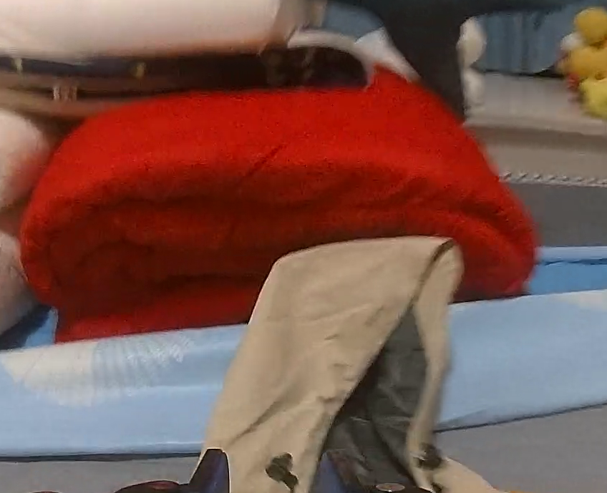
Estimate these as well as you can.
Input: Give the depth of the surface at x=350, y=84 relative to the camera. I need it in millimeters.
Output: 591
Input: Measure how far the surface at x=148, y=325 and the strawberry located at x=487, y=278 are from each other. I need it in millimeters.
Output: Strawberry not found.
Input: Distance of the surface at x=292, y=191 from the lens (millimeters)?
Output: 481
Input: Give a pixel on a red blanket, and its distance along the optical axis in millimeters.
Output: x=278, y=199, 485 millimetres
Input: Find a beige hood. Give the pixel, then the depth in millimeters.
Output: x=335, y=349, 451 millimetres
